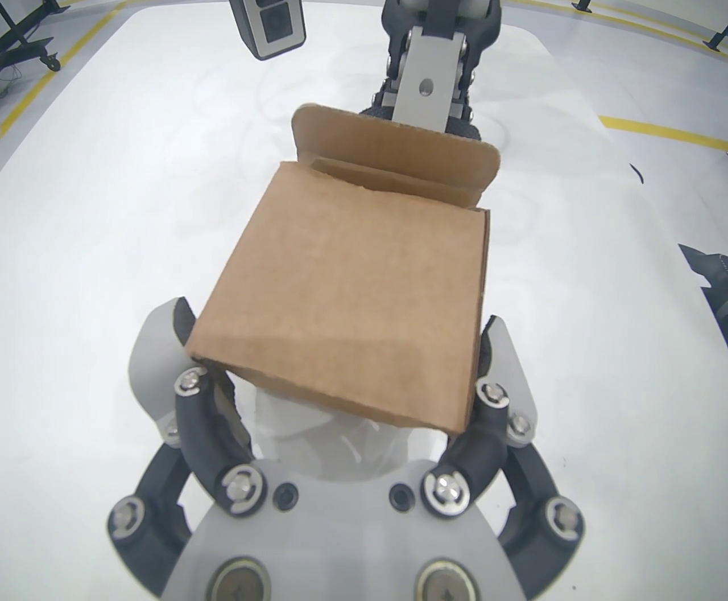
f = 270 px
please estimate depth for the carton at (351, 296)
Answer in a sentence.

It's 8 cm away.

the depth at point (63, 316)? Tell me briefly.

Looks like 16 cm.

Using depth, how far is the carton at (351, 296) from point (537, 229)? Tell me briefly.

20 cm or so.

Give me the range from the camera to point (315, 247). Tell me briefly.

About 9 cm.

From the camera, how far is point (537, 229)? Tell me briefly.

Depth: 20 cm.

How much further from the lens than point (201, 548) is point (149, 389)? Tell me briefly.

3 cm more distance.

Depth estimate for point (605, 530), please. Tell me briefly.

About 12 cm from the camera.

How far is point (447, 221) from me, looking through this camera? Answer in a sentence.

That's 10 cm.

